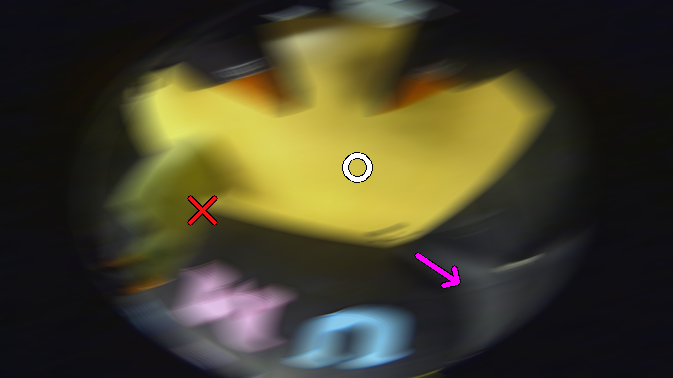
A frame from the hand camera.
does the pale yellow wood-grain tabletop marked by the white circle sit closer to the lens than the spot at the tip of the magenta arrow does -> yep
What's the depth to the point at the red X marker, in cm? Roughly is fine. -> roughly 35cm
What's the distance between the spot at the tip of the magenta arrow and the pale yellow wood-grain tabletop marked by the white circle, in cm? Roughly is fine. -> roughly 67cm
